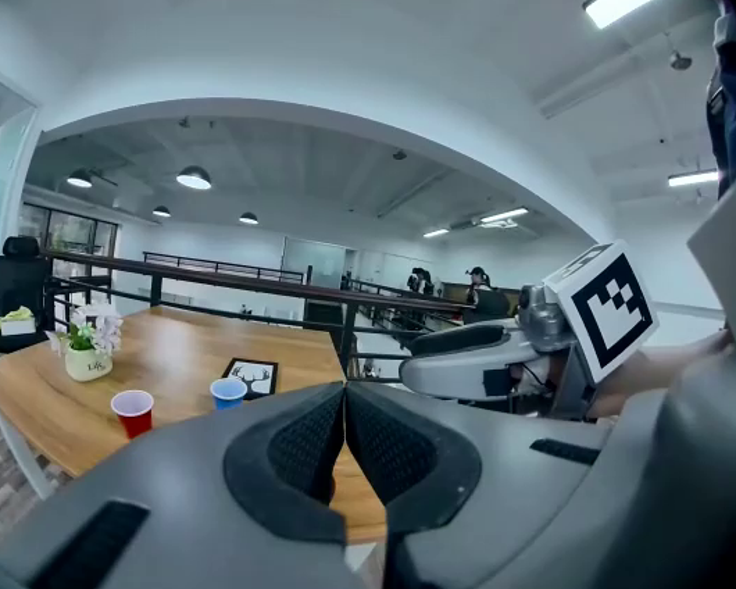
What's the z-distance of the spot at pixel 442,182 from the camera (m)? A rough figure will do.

4.13 metres

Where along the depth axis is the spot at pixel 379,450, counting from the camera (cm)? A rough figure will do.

8 centimetres

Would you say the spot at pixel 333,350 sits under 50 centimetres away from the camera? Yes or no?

No

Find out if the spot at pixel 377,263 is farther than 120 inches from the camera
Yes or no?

Yes

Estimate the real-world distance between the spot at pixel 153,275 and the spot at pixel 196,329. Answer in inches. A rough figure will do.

27 inches

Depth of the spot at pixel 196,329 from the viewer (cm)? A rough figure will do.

74 centimetres

